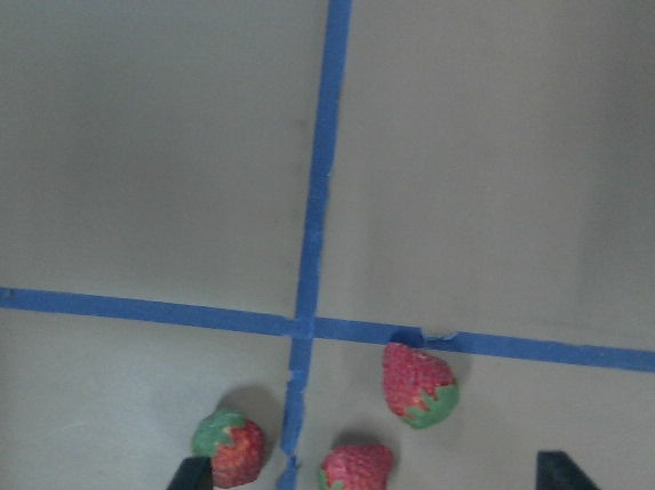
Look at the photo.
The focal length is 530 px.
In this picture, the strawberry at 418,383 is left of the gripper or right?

Right.

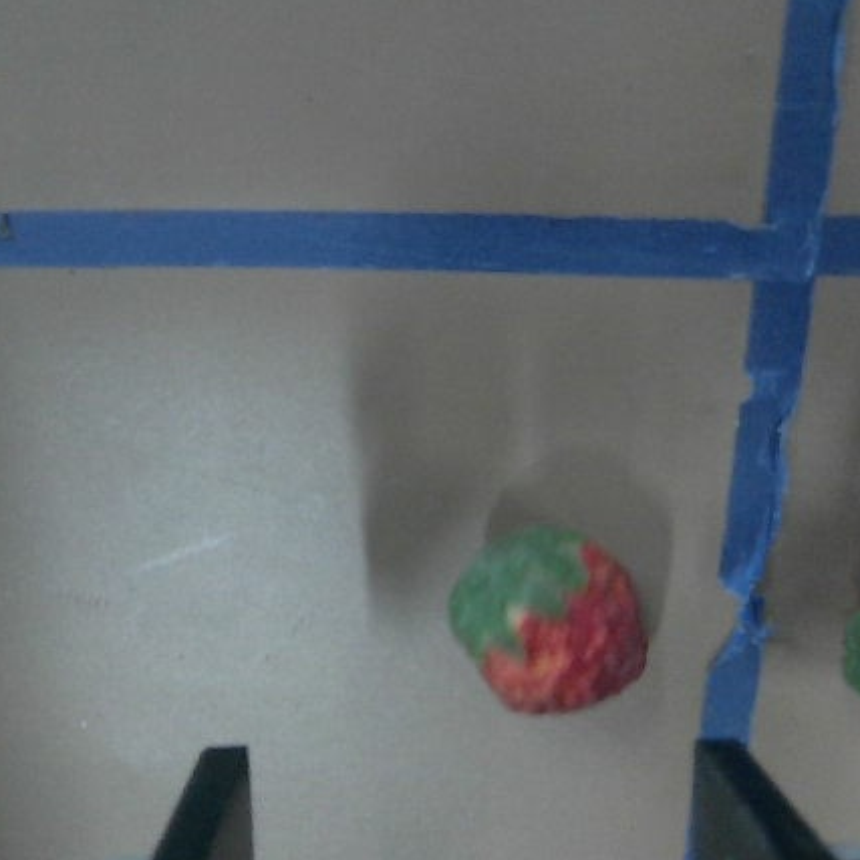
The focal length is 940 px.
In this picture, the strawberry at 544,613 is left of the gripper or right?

Right.

